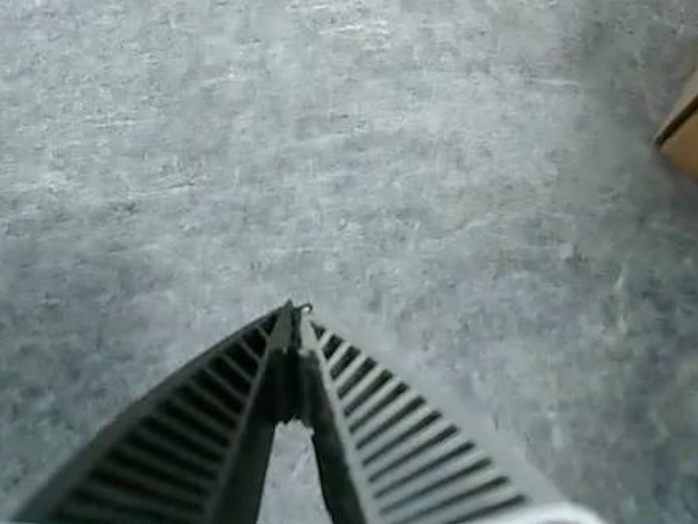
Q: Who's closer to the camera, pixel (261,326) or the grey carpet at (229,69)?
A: pixel (261,326)
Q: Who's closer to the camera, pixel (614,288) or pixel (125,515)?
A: pixel (125,515)
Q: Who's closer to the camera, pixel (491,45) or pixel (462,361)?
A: pixel (462,361)
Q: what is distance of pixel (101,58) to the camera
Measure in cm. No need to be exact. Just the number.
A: 22
